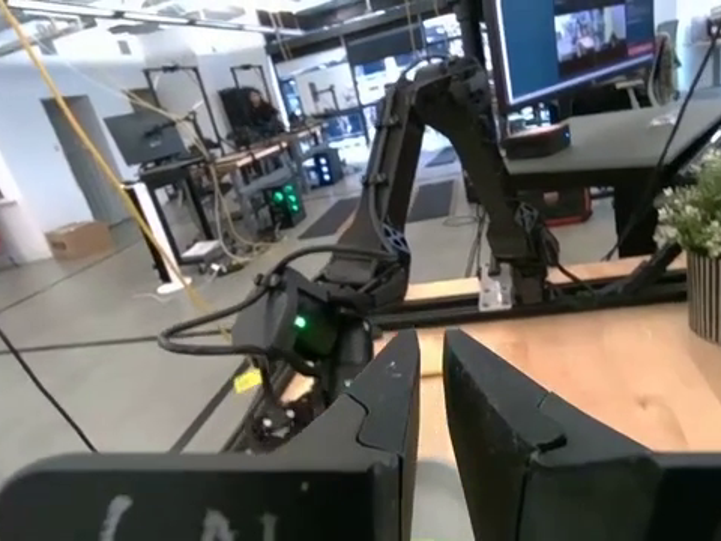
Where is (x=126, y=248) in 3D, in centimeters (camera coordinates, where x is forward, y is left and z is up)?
(598.5, 278.9, 26.1)

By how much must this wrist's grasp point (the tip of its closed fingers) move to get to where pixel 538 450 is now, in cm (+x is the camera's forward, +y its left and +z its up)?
(-5.1, -0.5, -0.2)

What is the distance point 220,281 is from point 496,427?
4.27m

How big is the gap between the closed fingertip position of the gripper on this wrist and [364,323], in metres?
0.34

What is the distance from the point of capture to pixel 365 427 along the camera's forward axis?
0.06 m

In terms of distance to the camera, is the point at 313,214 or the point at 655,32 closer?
the point at 655,32

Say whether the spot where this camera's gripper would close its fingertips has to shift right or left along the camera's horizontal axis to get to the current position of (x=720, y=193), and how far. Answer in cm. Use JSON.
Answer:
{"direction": "right", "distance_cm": 38.2}

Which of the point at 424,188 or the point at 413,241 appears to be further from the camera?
the point at 424,188

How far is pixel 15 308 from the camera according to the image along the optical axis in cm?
489.9

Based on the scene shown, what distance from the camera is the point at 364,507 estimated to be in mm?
35

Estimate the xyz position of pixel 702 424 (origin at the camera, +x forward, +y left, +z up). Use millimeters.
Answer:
(460, -341, -154)

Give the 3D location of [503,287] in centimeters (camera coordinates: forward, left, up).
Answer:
(79.0, -23.7, -2.8)

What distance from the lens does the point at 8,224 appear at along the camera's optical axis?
585.7 centimetres

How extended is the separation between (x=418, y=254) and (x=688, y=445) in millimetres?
3092

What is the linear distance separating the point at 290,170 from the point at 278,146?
30.6 centimetres

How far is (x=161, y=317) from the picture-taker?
3720 millimetres

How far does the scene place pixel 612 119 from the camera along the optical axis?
1.28 meters

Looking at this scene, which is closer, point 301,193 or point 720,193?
point 720,193

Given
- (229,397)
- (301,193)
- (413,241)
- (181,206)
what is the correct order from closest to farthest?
(229,397), (413,241), (181,206), (301,193)

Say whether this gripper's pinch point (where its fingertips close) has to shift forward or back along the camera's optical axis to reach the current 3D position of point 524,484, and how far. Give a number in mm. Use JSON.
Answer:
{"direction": "back", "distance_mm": 48}

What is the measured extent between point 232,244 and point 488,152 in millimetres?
4573

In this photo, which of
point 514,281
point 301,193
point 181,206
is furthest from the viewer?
point 301,193

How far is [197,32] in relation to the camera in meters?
5.52

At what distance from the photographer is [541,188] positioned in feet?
3.26

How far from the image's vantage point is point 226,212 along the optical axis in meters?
4.91

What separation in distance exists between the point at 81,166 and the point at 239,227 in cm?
248.8

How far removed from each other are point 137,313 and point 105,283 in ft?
4.46
